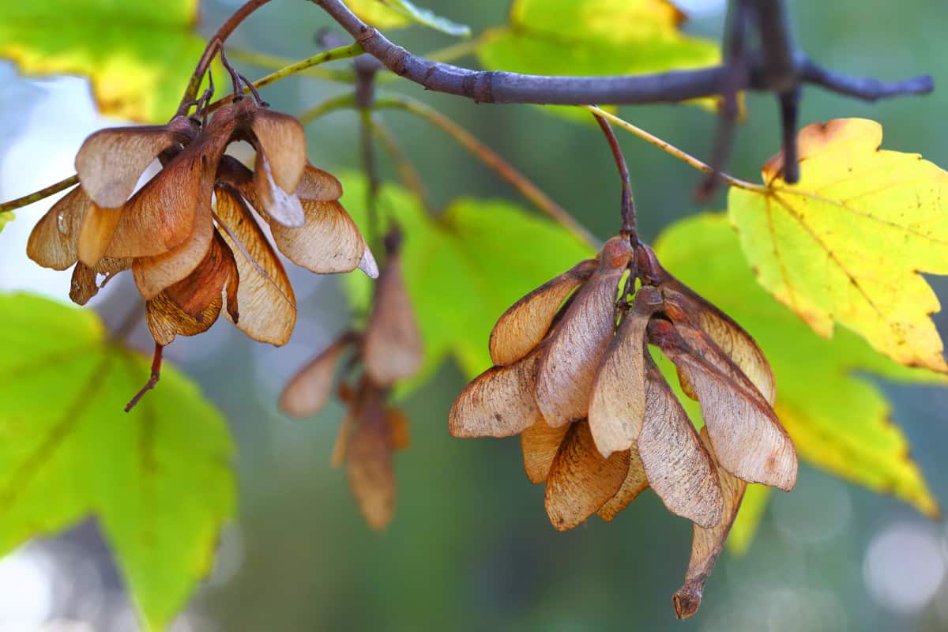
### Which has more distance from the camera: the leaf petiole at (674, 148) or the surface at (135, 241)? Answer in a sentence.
It's the leaf petiole at (674, 148).

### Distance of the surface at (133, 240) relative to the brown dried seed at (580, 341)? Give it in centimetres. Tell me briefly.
Around 5.4 centimetres.

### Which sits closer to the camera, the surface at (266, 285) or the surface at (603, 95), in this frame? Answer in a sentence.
The surface at (603, 95) is nearer the lens.

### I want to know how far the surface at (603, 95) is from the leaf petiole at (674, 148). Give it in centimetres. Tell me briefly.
~3.9 centimetres

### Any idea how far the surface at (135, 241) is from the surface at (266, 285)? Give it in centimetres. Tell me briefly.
1.7 centimetres or so.

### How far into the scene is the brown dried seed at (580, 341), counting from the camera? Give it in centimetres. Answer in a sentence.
The camera is 14.2 centimetres from the brown dried seed at (580, 341).

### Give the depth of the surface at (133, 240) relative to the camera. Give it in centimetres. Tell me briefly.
Looks like 13.5 centimetres.

